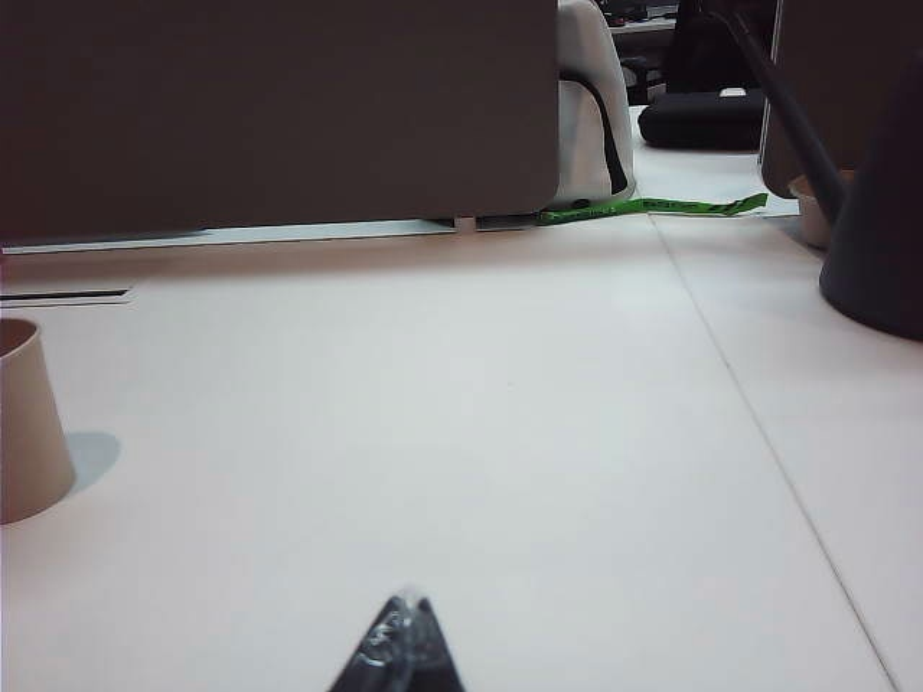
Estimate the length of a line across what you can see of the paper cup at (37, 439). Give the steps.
True size ≈ 10.1 cm
Edge pixels: (37, 327), (37, 512)
Size in the image = 512 - 327 = 185 px
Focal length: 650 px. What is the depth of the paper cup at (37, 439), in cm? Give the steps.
Depth = focal length × true size / size in the image = 650 × 10.1 / 185 = 35.5 cm
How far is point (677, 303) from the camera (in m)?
0.522
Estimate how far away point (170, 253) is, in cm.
72.8
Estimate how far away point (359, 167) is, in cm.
67.2
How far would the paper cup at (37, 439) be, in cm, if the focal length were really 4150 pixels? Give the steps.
Depth = focal length × true size / size in the image = 4150 × 10.1 / 185 = 226.6 cm
